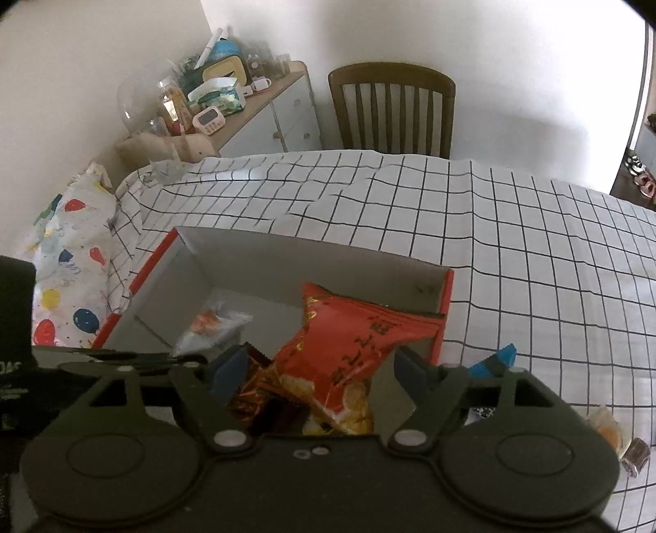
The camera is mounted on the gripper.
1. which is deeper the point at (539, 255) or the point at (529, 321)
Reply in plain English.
Of the point at (539, 255) and the point at (529, 321), the one with the larger depth is the point at (539, 255).
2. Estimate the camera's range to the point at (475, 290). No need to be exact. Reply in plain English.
The point at (475, 290) has a depth from the camera of 302 mm.
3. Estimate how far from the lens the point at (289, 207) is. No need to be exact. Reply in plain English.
The camera sees the point at (289, 207) at a depth of 444 mm.
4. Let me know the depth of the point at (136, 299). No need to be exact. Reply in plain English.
Along the camera's viewing axis, the point at (136, 299) is 262 mm out.
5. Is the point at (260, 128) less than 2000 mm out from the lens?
Yes
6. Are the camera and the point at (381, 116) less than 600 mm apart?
No
